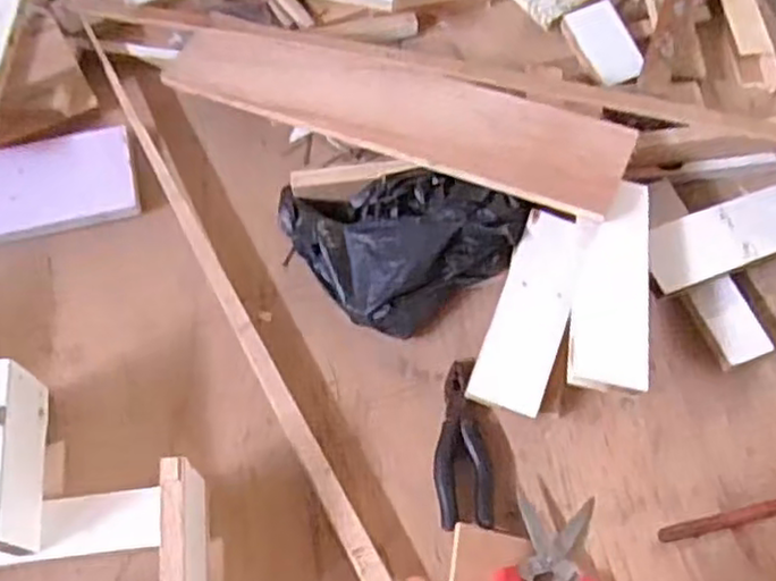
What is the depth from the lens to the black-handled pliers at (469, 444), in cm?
68.6
